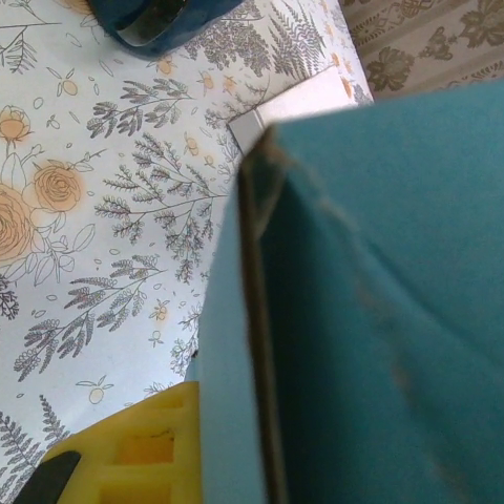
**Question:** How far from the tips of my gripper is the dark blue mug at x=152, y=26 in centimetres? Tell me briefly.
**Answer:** I estimate 20.2cm.

